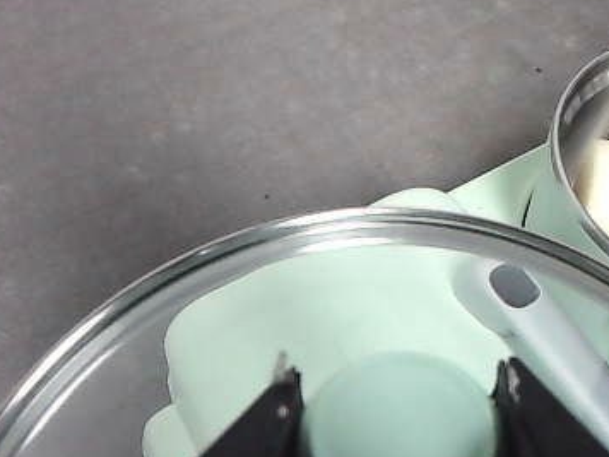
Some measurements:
viewer distance to pixel column 77, row 86 - 562 mm.
closer: pixel column 319, row 355 or pixel column 16, row 7 - Pixel column 319, row 355.
depth reading for pixel column 476, row 45 - 569 mm.
distance camera to pixel column 462, row 16 - 586 mm.
